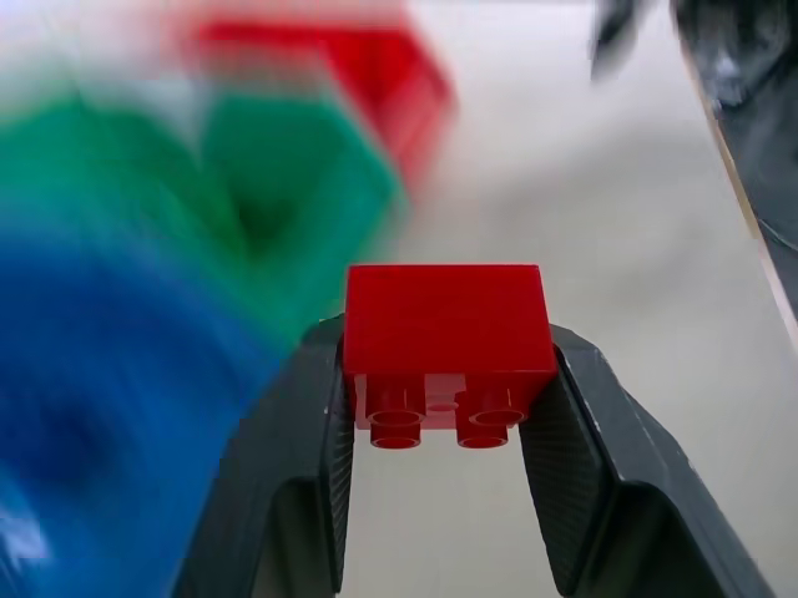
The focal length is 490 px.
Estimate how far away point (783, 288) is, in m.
0.23
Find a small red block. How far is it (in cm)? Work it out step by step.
Pixel: (450, 349)
Endpoints: (344, 356), (554, 356)
Apparent size = 554 - 344 = 210 px
Actual size ≈ 3.2 cm
Distance = focal length · actual size / apparent size = 490 · 3.2 / 210 = 7.5 cm
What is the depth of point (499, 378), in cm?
7.6
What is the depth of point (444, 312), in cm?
8.0
